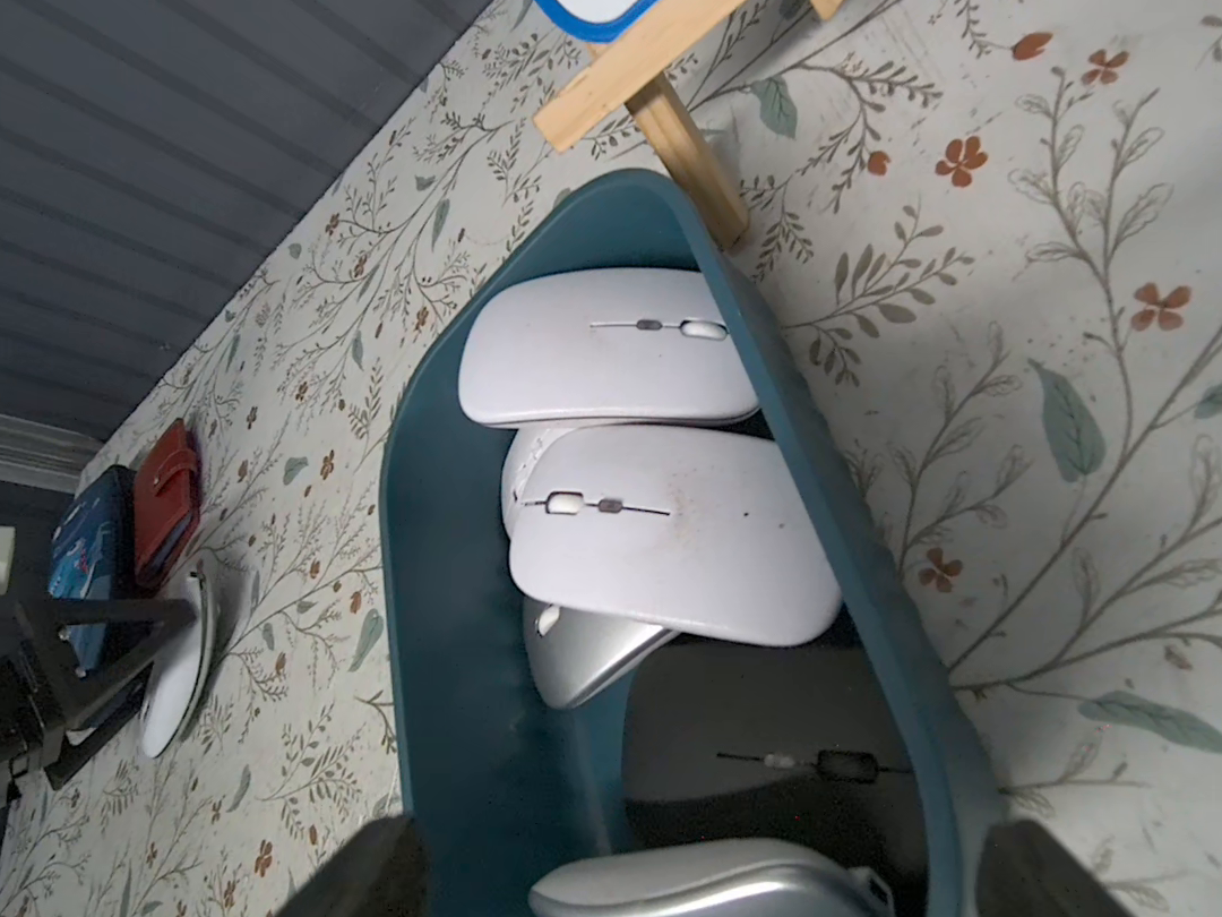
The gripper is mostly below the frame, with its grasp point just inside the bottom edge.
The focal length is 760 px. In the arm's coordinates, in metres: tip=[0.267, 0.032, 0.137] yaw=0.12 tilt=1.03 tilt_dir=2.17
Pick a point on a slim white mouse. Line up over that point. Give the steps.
Slim white mouse: pixel (601, 341)
Where the gripper would land: (915, 833)
Gap right in the picture ≈ -0.103 m
Gap up in the picture ≈ 0.134 m
Picture right, in the arm's axes = (cos(yaw), sin(yaw)) = (cos(0.12), sin(0.12)) = (0.993, 0.120)
Picture up, in the arm's axes = (-sin(yaw), cos(yaw)) = (-0.120, 0.993)
Move = gap right · picture right + gap up · picture up = -0.103 · (0.993, 0.120) + 0.134 · (-0.120, 0.993) = (-0.118, 0.121) m
Goal = tip + move = (0.267, 0.032) + (-0.118, 0.121) = (0.149, 0.153) m
Length of the move = √((-0.118)² + 0.121²) = 0.169 m
Lined up to begin with (within 0.02 m)? 0.169 ≥ 0.02, so no
